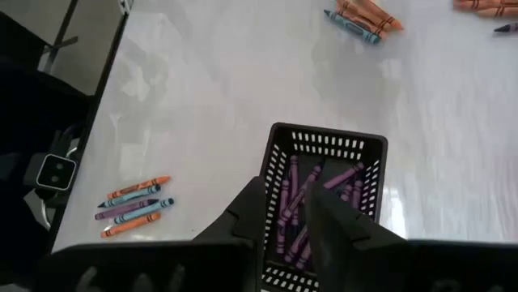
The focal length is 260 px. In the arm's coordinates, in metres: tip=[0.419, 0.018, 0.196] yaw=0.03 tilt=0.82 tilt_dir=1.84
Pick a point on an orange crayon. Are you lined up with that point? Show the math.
Orange crayon: pixel (163, 179)
Going straight down, the gripper lands at: (314, 236)
Gap right in the image ≈ -0.189 m
Gap up in the image ≈ 0.074 m
Image right, in the arm's axes = (cos(yaw), sin(yaw)) = (cos(0.03), sin(0.03)) = (1.000, 0.030)
Image up, in the arm's axes = (-sin(yaw), cos(yaw)) = (-0.030, 1.000)
Move = gap right × image right + gap up × image up = -0.189 × (1.000, 0.030) + 0.074 × (-0.030, 1.000) = (-0.191, 0.068) m
New position = tip + move = (0.419, 0.018) + (-0.191, 0.068) = (0.228, 0.086) m
Distance to move = √((-0.191)² + 0.068²) = 0.203 m
Lined up (within 0.02 m)? 0.203 ≥ 0.02, so no
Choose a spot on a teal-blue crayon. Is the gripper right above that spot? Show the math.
Teal-blue crayon: pixel (338, 19)
Going straight down, the gripper lands at: (314, 236)
Gap right in the image ≈ 0.057 m
Gap up in the image ≈ 0.278 m
Image right, in the arm's axes = (cos(yaw), sin(yaw)) = (cos(0.03), sin(0.03)) = (1.000, 0.030)
Image up, in the arm's axes = (-sin(yaw), cos(yaw)) = (-0.030, 1.000)
Move = gap right × image right + gap up × image up = 0.057 × (1.000, 0.030) + 0.278 × (-0.030, 1.000) = (0.049, 0.280) m
New position = tip + move = (0.419, 0.018) + (0.049, 0.280) = (0.468, 0.298) m
Distance to move = √(0.049² + 0.280²) = 0.284 m
Lined up (within 0.02 m)? 0.284 ≥ 0.02, so no
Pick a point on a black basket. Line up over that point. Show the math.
Black basket: pixel (329, 148)
Going straight down, the gripper lands at: (314, 236)
Gap right in the image ≈ 0.025 m
Gap up in the image ≈ 0.085 m
Image right, in the arm's axes = (cos(yaw), sin(yaw)) = (cos(0.03), sin(0.03)) = (1.000, 0.030)
Image up, in the arm's axes = (-sin(yaw), cos(yaw)) = (-0.030, 1.000)
Move = gap right × image right + gap up × image up = 0.025 × (1.000, 0.030) + 0.085 × (-0.030, 1.000) = (0.022, 0.086) m
New position = tip + move = (0.419, 0.018) + (0.022, 0.086) = (0.441, 0.104) m
Distance to move = √(0.022² + 0.086²) = 0.089 m
Lined up before moving (within 0.02 m)? 0.089 ≥ 0.02, so no
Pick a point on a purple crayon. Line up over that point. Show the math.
Purple crayon: pixel (338, 179)
Going straight down, the gripper lands at: (314, 236)
Gap right in the image ≈ 0.031 m
Gap up in the image ≈ 0.056 m
Image right, in the arm's axes = (cos(yaw), sin(yaw)) = (cos(0.03), sin(0.03)) = (1.000, 0.030)
Image up, in the arm's axes = (-sin(yaw), cos(yaw)) = (-0.030, 1.000)
Move = gap right × image right + gap up × image up = 0.031 × (1.000, 0.030) + 0.056 × (-0.030, 1.000) = (0.029, 0.057) m
New position = tip + move = (0.419, 0.018) + (0.029, 0.057) = (0.448, 0.075) m
Distance to move = √(0.029² + 0.057²) = 0.064 m
Lined up before moving (within 0.02 m)? 0.064 ≥ 0.02, so no
